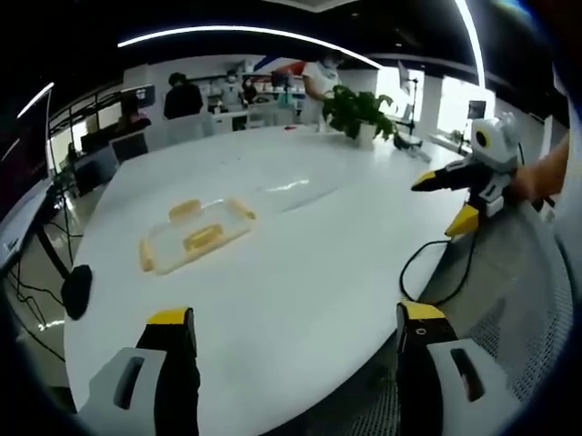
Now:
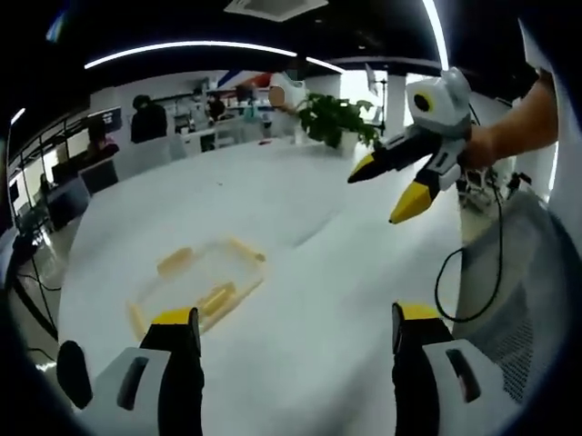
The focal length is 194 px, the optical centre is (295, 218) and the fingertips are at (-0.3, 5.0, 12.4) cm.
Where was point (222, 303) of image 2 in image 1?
[209, 240]
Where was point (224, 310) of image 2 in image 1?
[211, 246]
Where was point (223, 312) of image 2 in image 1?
[210, 248]
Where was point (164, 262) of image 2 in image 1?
[174, 209]
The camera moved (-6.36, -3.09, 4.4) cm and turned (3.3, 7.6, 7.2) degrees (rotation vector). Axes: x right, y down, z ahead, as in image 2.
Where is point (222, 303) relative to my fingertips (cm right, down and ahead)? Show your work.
Same point in image 1: (209, 240)
Lens distortion: large, but it mostly cancels out here
With the camera's turn undone = (209, 240) rotated by (-3.3, -7.6, -7.2) degrees = (180, 267)
Parallax in x = 180 - 222 = -42 px
Pixels from centre = 180 - 295 = -115 px
Depth = (focal length * move right - pixels from centre * move ahead) / parallax = (194 * (-6.36) - (-115) * 4.4) / (-42) = (-1233.84 - (-506)) / (-42) = -727.84 / (-42) = 17.3 cm
Right of the camera: about -7.4 cm
Down from the camera: about 8.7 cm
Offset = (right, down, depth) - fingertips = (-7.4, 8.7, 17.3) - (-0.3, 5.0, 12.4) = (-7.1, 3.7, 4.9) cm
Between the fingers? no
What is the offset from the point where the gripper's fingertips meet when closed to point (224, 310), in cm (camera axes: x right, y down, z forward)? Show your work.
Same point in image 1: (211, 246)
Lens distortion: large, but it mostly cancels out here
With the camera's turn undone = (211, 246) rotated by (-3.3, -7.6, -7.2) degrees = (183, 273)
Parallax in x = 183 - 224 = -41 px
Pixels from centre = 183 - 295 = -112 px
Depth = (focal length * move right - pixels from centre * move ahead) / parallax = (194 * (-6.36) - (-112) * 4.4) / (-41) = (-1233.84 - (-492.8)) / (-41) = -741.04 / (-41) = 18.1 cm
Right of the camera: about -7.7 cm
Down from the camera: about 9.9 cm
Offset = (right, down, depth) - fingertips = (-7.7, 9.9, 18.1) - (-0.3, 5.0, 12.4) = (-7.4, 4.9, 5.7) cm
Between the fingers? no
